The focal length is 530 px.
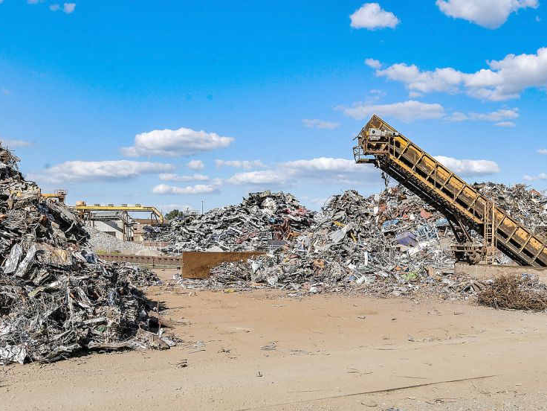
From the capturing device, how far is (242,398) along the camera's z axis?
250 inches

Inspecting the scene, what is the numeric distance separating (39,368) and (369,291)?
10.4 meters

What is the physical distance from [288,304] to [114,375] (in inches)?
305

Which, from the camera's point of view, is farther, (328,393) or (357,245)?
(357,245)

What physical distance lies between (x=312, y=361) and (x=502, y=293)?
6.81 metres

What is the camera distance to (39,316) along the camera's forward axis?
8.28 metres

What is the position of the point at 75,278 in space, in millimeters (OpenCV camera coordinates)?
(-3482, 1289, 9418)

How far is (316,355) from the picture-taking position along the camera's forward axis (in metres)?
8.68

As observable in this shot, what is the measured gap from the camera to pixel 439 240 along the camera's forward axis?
20.5m

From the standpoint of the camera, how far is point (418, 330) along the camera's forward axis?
10.8 m

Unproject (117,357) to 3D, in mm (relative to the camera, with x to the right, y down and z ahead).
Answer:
(-2434, 2368, 8360)

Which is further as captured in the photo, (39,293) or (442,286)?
(442,286)

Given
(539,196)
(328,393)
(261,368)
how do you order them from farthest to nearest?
(539,196) → (261,368) → (328,393)

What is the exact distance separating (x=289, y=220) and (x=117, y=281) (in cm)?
1873

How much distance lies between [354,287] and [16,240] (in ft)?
33.1

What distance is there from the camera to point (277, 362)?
321 inches

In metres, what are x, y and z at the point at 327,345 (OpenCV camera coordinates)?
(0.98, 2.53, 9.54)

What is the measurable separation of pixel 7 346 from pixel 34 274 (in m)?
1.64

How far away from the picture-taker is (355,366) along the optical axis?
7.81 metres

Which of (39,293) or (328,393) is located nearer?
(328,393)

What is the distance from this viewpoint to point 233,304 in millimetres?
14766

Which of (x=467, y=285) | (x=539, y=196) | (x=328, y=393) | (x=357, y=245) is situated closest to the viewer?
(x=328, y=393)

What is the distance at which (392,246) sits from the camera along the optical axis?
63.8 ft
